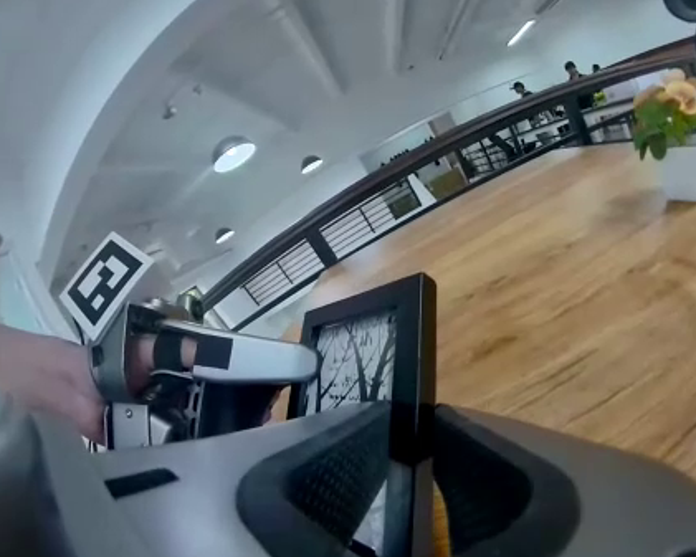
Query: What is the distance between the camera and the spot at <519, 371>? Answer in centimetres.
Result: approx. 13.8 cm
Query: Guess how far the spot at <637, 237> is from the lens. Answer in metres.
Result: approx. 0.140 m
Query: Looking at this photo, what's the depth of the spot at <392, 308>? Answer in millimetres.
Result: approx. 128 mm
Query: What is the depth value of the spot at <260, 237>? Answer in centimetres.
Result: approx. 623.5 cm
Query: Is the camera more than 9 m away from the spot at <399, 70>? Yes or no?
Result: no
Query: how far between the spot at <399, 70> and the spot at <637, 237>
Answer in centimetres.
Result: approx. 612.7 cm
